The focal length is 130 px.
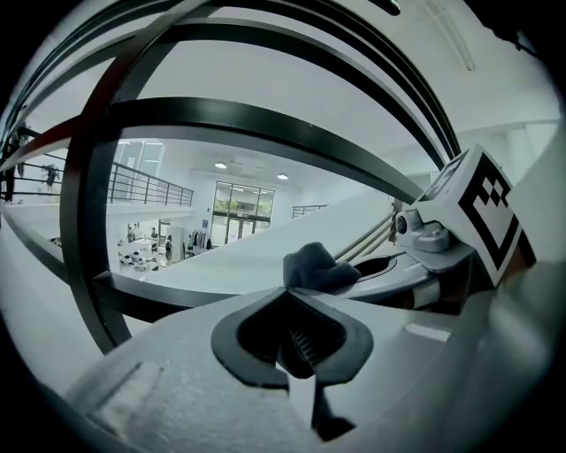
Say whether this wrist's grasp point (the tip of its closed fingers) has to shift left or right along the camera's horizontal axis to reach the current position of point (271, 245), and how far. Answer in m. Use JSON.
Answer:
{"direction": "left", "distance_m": 0.198}

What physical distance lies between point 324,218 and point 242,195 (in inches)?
261.41

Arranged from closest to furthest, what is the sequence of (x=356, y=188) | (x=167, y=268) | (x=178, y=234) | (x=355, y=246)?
(x=167, y=268)
(x=355, y=246)
(x=356, y=188)
(x=178, y=234)

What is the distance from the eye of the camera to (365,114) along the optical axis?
113.30 inches

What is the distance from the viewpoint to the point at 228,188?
7244 mm

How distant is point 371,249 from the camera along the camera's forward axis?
7.057ft

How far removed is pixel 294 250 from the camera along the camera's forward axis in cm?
174.0

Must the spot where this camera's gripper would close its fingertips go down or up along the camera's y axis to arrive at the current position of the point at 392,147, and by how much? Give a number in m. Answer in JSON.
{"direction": "up", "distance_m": 1.736}

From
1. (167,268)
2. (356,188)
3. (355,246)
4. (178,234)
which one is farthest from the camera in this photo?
(178,234)

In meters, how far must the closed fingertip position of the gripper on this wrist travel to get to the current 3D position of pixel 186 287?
1.946

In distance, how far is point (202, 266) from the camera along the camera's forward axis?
143.0 centimetres

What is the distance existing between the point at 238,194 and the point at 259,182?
142.7 cm

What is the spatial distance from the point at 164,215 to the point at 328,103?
622.6cm

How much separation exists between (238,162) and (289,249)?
17.416 ft

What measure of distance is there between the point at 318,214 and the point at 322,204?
383.5cm

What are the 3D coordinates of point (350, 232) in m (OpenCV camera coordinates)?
(1.018, 0.156, 1.993)

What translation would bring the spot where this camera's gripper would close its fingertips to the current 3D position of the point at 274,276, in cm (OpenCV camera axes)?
(-16.1, 66.2, 158.0)

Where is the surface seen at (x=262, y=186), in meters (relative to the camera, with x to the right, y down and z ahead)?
(-1.435, -2.169, 7.787)

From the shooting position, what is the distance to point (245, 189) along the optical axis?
756.2 cm

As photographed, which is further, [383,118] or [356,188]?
[356,188]

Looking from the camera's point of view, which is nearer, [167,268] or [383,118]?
[167,268]

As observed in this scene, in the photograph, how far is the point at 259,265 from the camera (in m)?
1.629

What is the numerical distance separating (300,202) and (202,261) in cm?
673.1

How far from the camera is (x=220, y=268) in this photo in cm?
149.5

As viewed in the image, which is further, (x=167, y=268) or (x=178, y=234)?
(x=178, y=234)

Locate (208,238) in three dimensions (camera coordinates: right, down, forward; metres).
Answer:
(-4.270, 0.881, 6.707)

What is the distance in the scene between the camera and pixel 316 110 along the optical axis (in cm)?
318.7
